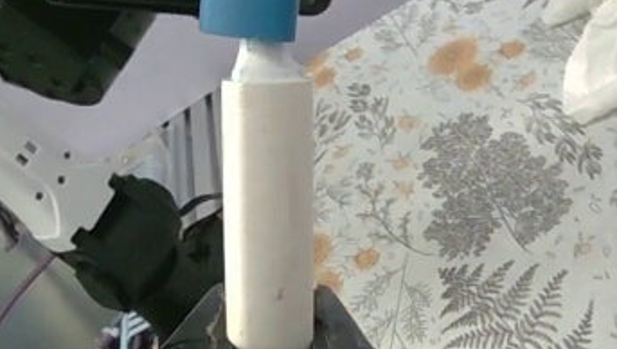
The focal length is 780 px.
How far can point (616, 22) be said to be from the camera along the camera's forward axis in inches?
22.33

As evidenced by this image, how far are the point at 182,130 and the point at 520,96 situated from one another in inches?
15.23

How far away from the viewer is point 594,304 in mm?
473

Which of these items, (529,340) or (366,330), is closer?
(529,340)

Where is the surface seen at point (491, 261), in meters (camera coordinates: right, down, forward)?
(0.124, 0.060, 0.532)

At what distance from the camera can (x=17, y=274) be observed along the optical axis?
844mm

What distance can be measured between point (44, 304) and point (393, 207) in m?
0.387

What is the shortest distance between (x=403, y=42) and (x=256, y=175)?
66.2 cm

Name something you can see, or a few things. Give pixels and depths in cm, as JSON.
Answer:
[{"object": "white-barrelled pen", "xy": [267, 193], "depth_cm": 10.6}]

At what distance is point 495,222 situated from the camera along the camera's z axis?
552 mm

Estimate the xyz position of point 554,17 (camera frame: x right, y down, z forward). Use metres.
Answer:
(0.199, -0.127, 0.643)

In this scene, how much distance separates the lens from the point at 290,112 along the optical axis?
105 millimetres

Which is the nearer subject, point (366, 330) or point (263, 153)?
point (263, 153)

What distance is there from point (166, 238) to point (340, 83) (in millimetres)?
264

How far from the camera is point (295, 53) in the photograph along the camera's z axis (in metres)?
0.847

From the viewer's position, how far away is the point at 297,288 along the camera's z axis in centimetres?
10.9

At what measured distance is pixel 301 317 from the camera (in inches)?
4.33

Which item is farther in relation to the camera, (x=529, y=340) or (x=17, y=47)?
(x=529, y=340)
